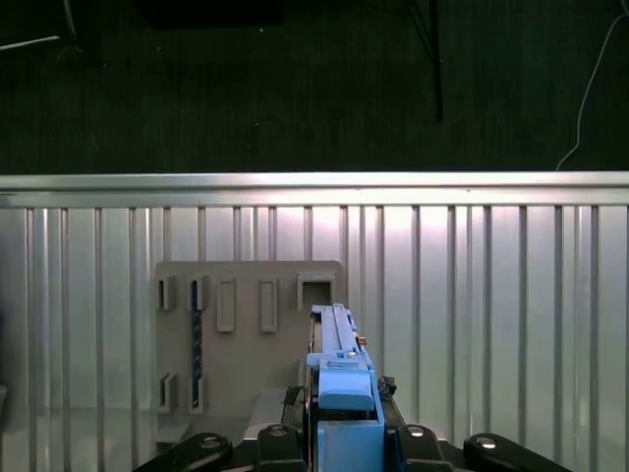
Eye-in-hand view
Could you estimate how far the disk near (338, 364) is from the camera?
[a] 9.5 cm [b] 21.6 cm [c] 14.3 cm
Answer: [c] 14.3 cm
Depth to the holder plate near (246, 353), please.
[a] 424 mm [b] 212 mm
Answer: [a] 424 mm
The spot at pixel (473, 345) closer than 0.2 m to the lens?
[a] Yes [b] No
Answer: [b] No
